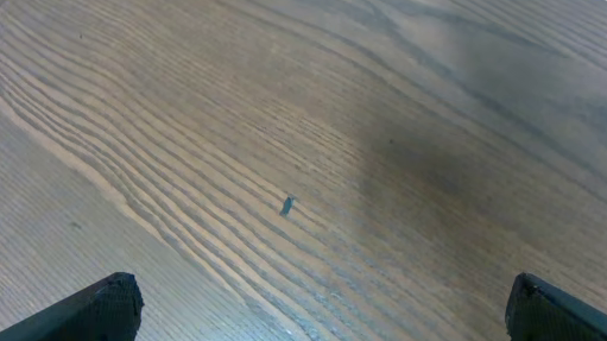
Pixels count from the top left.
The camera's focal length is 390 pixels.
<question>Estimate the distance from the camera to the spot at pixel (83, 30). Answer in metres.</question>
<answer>I'd estimate 0.365m.</answer>
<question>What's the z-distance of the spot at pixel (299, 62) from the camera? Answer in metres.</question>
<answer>Around 0.325m.</answer>
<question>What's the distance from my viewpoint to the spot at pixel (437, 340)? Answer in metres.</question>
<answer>The camera is 0.251m from the spot at pixel (437, 340).</answer>
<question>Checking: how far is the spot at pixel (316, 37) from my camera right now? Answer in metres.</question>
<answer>Somewhere near 0.330m.</answer>
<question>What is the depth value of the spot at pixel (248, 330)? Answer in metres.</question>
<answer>0.268m, roughly.</answer>
